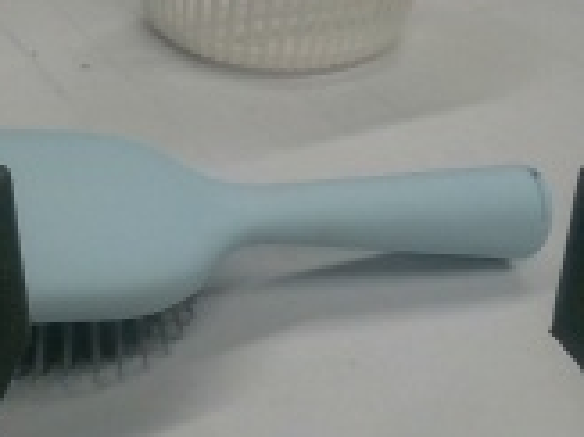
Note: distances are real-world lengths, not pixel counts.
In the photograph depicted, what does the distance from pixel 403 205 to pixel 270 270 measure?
44 mm

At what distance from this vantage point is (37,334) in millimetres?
196

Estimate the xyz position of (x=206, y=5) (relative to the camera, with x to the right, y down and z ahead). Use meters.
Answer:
(-0.035, -0.086, 0.319)

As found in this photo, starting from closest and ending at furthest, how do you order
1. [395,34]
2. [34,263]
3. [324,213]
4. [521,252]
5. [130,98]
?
[34,263], [324,213], [521,252], [130,98], [395,34]

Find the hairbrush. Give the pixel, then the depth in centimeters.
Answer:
(105, 213), 18.7 centimeters

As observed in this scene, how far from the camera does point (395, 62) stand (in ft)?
1.202

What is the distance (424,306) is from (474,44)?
0.203 metres

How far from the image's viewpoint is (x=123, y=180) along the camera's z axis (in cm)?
19.9

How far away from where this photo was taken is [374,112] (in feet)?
1.071

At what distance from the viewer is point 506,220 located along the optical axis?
24.0 cm

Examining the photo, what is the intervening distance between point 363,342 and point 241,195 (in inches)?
2.13

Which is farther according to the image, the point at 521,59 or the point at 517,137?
the point at 521,59

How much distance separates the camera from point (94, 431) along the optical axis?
0.595ft

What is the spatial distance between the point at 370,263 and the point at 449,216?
3.0cm

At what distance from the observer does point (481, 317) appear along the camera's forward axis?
236 millimetres

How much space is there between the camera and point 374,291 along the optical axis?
237 mm

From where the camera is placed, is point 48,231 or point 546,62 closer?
point 48,231

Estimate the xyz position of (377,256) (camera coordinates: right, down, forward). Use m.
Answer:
(0.027, 0.012, 0.251)
